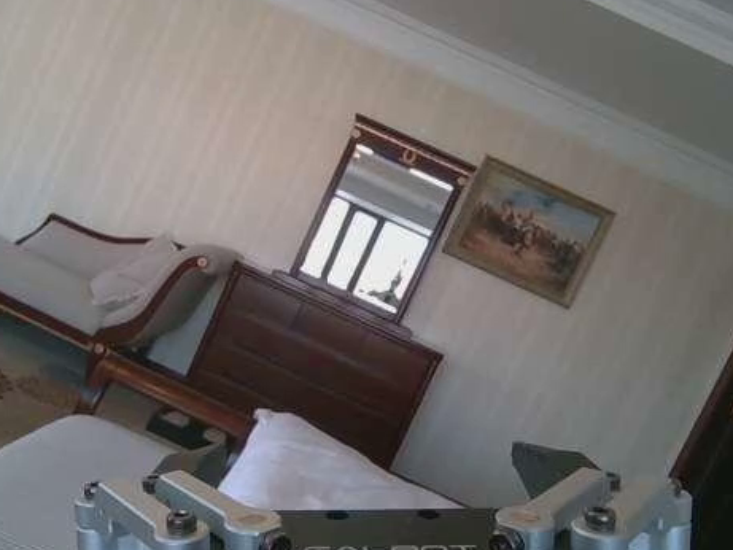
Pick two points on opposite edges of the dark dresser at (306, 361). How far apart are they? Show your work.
Actual span ≈ 112.4 cm
Edges: (212, 321), (415, 408)
Span in pixels = √((415 - 212)² + (408 - 321)²) = 221 px
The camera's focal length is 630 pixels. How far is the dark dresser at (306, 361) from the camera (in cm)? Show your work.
Depth = focal length · actual span / span in pixels = 630 · 112.4 / 221 = 320.4 cm
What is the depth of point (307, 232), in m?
3.611
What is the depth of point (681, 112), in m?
3.156
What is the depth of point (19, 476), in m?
1.206
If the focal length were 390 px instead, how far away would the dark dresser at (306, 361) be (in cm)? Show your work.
Depth = focal length · actual span / span in pixels = 390 · 112.4 / 221 = 198.4 cm
